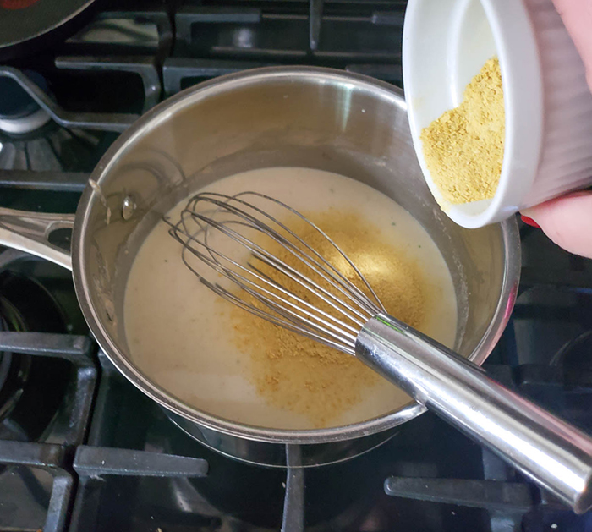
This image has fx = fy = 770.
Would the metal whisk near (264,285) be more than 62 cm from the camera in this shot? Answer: No
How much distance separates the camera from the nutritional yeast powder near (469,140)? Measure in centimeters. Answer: I'd say 26.6 cm.
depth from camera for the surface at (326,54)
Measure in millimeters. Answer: It's about 337 mm away.
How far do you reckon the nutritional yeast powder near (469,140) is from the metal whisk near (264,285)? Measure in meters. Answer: Looks like 0.117 m.
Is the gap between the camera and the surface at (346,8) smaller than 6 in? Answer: No
